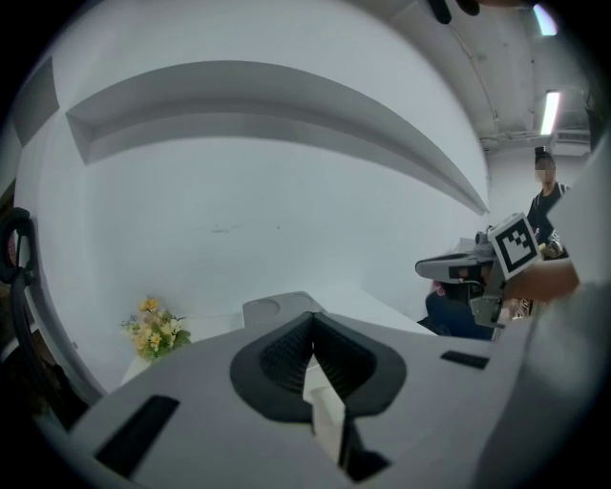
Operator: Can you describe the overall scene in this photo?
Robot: A wide fisheye view shows a plain white room with a long recessed shelf in the wall and a bunch of yellow flowers at the lower left. A grey gripper with black jaws fills the foreground. On the right, another device with a black-and-white square marker is near an arm, and a person stands in the background.
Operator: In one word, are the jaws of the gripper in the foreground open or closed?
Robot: Closed
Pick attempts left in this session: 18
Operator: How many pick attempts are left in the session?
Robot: 18 pick attempts
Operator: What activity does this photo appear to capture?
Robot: Someone seems to be using hand-held grippers to handle a thin white item.
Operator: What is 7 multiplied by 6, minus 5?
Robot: It is 37
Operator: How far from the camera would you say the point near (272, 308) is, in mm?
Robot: about 355 millimeters
